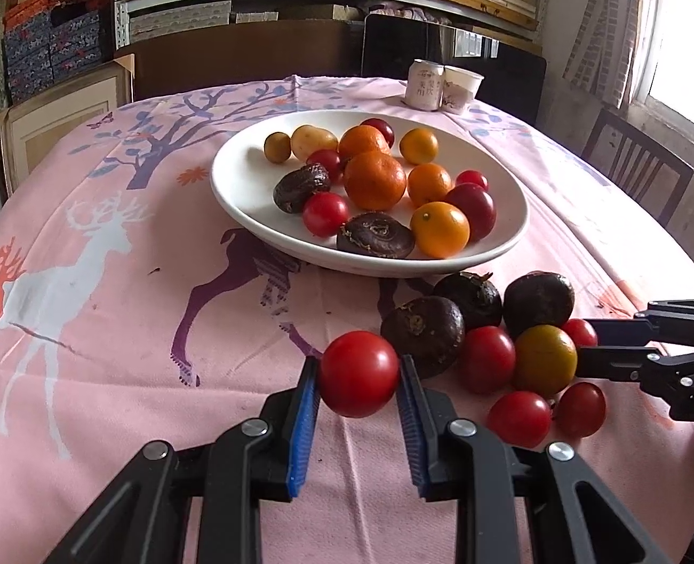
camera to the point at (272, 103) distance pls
approx. 47.5 cm

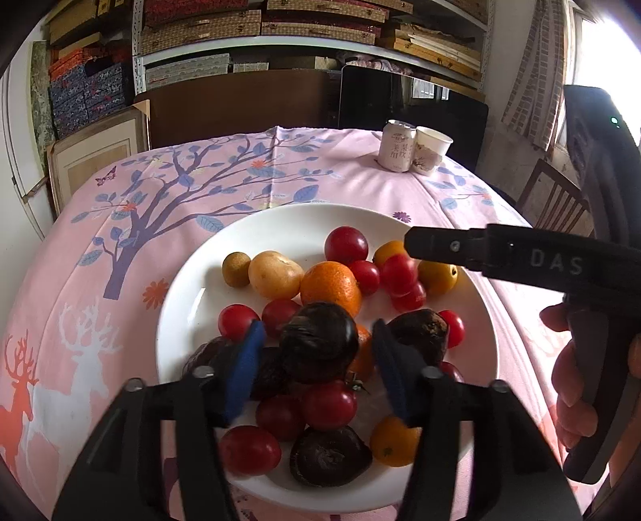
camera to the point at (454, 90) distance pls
approx. 98.6 cm

